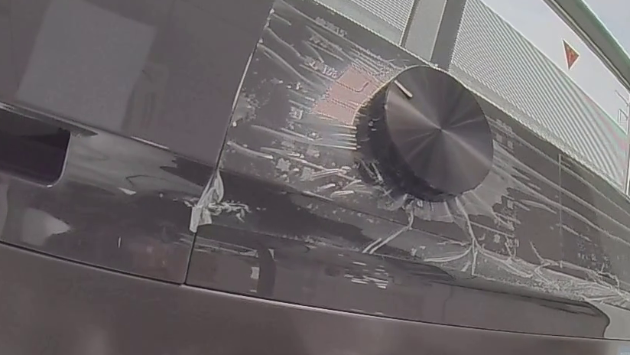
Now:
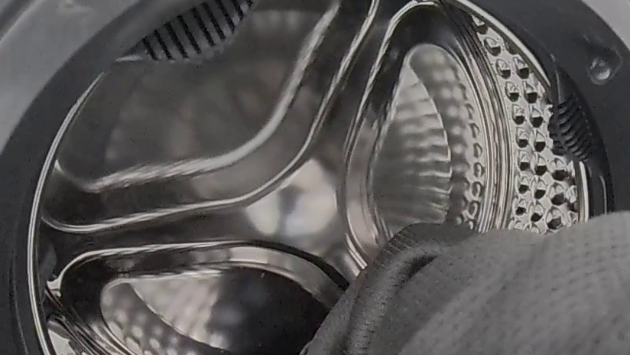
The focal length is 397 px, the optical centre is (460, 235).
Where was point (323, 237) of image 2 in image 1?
out of view
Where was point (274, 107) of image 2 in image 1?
out of view
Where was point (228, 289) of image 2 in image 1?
out of view
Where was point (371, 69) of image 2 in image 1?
out of view
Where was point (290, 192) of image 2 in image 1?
out of view
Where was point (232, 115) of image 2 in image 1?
out of view
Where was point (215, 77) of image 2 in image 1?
out of view
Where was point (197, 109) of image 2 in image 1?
out of view
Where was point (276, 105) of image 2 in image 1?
out of view
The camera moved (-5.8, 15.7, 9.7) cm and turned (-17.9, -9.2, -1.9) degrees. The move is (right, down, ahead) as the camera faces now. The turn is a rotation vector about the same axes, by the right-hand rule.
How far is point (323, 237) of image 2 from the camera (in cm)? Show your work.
Match in image 1: out of view, so can't triangulate
Depth by eye ≈ 37.4 cm
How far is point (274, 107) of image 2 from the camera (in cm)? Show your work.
Match in image 1: out of view, so can't triangulate
Depth by eye ≈ 31.9 cm
